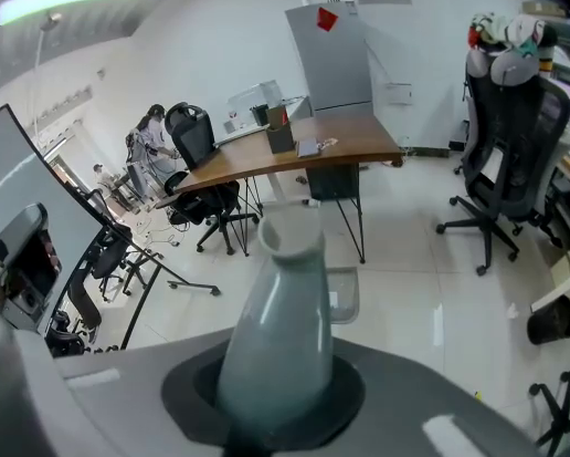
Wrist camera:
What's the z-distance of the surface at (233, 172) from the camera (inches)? 25.3 in
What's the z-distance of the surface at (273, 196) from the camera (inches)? 70.3 in
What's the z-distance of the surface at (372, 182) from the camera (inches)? 60.5 in
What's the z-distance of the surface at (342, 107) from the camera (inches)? 49.1 in
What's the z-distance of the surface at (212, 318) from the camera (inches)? 38.7 in
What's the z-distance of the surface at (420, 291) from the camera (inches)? 30.8 in
